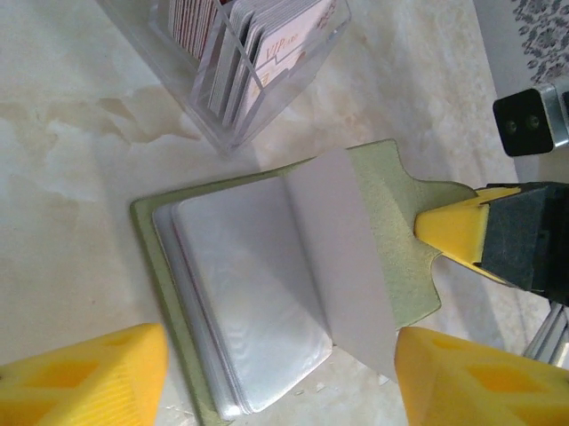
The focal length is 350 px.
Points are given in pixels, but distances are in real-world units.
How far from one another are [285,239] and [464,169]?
0.314 meters

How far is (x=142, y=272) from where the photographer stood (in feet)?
0.468

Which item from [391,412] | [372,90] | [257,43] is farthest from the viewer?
[372,90]

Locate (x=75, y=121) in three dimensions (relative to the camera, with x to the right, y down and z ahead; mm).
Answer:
(-80, -37, 136)

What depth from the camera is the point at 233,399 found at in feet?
0.500

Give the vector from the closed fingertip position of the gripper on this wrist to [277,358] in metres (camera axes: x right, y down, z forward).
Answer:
(-0.001, 0.032, 0.069)

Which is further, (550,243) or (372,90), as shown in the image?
(372,90)

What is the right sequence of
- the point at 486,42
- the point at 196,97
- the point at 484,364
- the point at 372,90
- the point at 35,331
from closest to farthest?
the point at 484,364 < the point at 35,331 < the point at 196,97 < the point at 372,90 < the point at 486,42

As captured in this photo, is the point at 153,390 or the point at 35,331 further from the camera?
the point at 35,331

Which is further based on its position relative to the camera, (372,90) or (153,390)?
(372,90)

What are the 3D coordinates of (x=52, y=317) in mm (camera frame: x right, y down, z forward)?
(-78, 35, 120)

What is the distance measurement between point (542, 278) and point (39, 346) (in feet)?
0.809

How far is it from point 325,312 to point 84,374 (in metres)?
0.135

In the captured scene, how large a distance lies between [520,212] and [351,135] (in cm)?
12.1

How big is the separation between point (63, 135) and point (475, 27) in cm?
62.7

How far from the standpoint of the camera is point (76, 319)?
125 millimetres

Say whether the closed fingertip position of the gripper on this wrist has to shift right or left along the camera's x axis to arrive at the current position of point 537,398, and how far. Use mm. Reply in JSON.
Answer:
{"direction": "right", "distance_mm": 43}

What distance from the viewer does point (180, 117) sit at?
167 millimetres

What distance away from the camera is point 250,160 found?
0.629 ft

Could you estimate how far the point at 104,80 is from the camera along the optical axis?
14.6 cm

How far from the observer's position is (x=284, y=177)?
184 mm

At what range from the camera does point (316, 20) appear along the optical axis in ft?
0.573

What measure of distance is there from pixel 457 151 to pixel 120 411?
1.376 ft

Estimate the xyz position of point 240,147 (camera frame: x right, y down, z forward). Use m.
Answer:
(-0.020, -0.036, 0.184)

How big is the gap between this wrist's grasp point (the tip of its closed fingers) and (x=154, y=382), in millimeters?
34

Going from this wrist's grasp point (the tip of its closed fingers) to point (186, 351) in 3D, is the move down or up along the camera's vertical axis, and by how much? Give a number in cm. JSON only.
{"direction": "down", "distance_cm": 2.2}

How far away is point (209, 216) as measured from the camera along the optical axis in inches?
6.10
